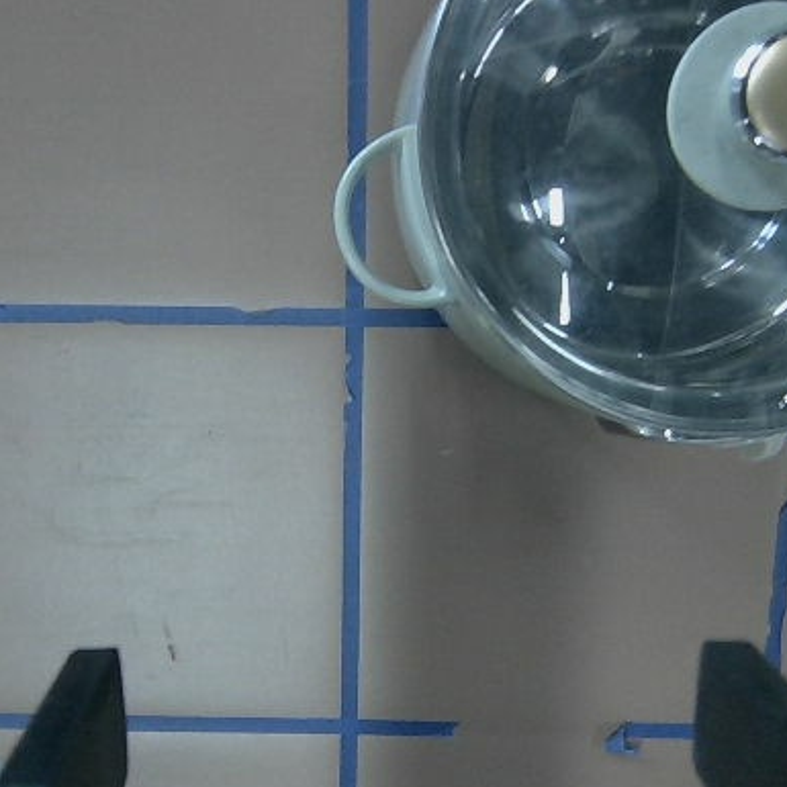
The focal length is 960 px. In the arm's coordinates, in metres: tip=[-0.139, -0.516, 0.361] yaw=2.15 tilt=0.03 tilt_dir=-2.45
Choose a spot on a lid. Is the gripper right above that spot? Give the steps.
Lid: pixel (698, 160)
Spot straight below the gripper: (379, 395)
Offset right in the picture ≈ 0.107 m
Offset up in the picture ≈ 0.102 m
Picture right, in the arm's axes = (cos(yaw), sin(yaw)) = (cos(2.15), sin(2.15)) = (-0.547, 0.837)
Picture up, in the arm's axes = (-sin(yaw), cos(yaw)) = (-0.837, -0.547)
Move = offset right * picture right + offset up * picture up = 0.107 * (-0.547, 0.837) + 0.102 * (-0.837, -0.547) = (-0.144, 0.034) m
New position = tip + move = (-0.139, -0.516) + (-0.144, 0.034) = (-0.283, -0.482) m
Distance to move = sqrt((-0.144)^2 + 0.034^2) = 0.148 m
Lined up (within 0.02 m)? 0.148 >= 0.02, so no
